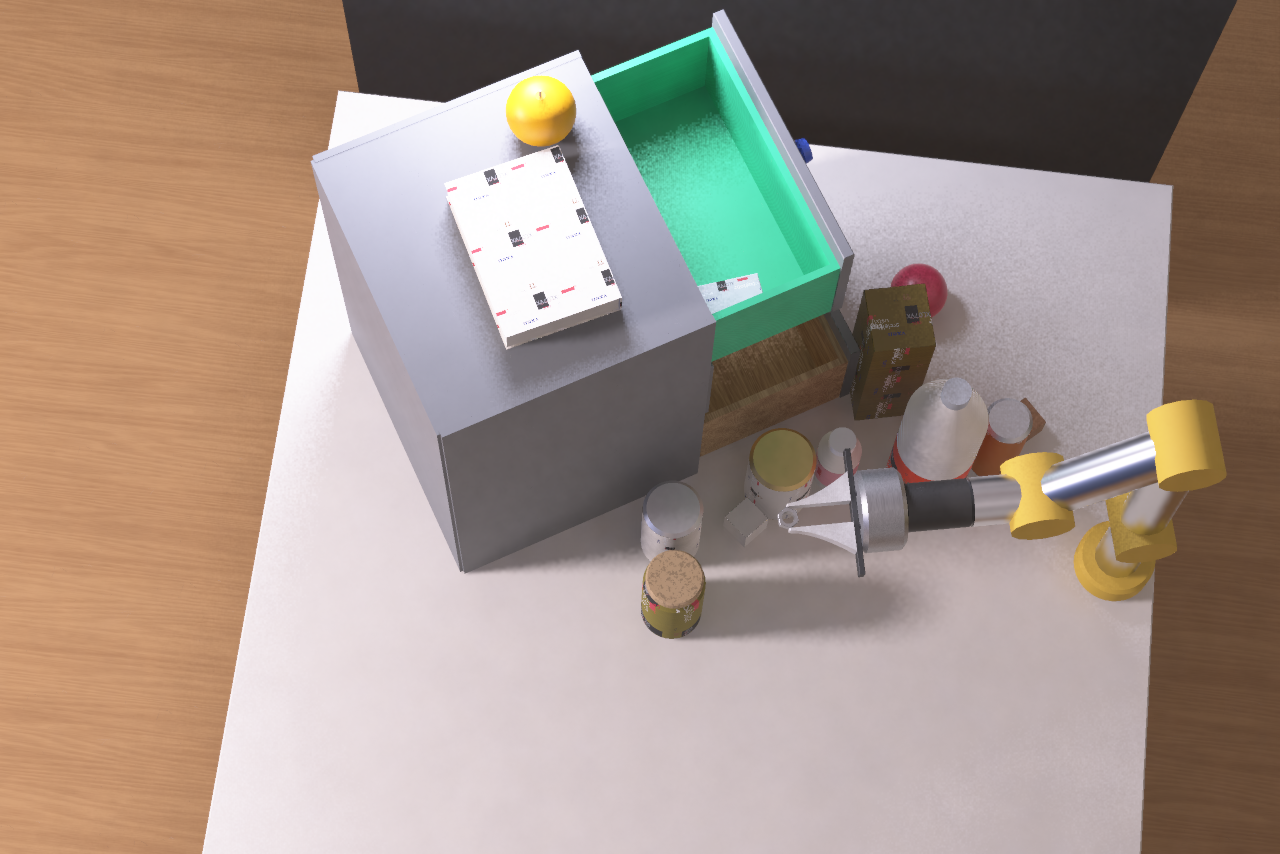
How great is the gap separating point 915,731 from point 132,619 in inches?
47.54

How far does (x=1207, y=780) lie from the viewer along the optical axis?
3.37m

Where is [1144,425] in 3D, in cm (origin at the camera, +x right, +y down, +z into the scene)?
(58.2, -0.2, 287.1)

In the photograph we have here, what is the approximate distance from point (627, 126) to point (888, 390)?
1.394ft

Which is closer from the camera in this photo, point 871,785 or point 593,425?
point 593,425

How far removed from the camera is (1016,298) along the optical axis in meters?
2.92

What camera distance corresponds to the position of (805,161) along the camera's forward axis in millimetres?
2562

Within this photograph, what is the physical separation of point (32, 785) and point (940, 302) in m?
1.40

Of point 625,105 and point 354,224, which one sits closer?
point 354,224

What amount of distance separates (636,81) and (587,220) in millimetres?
235

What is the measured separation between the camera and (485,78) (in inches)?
124.30

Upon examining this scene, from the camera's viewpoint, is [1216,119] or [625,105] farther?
[1216,119]

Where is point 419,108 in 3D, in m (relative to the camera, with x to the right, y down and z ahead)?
(-0.265, -0.383, 2.994)

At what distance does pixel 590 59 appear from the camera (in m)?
3.08

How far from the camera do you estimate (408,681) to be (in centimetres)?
275.2

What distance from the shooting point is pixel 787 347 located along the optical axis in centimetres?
288.5

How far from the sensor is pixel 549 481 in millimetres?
2633
